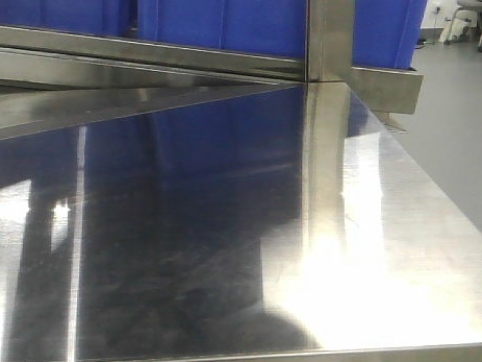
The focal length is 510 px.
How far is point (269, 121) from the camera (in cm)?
87.4
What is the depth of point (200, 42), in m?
0.828
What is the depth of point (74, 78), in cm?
75.3
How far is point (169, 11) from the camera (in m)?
0.802
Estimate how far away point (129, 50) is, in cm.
78.1
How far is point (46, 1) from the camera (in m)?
0.859
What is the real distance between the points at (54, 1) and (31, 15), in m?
0.046
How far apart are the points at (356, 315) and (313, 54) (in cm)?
54.4
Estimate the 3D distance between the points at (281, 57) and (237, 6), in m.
0.104
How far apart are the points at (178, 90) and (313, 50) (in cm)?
21.0
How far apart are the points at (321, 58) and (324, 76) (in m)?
0.026
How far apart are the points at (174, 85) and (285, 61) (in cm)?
18.3
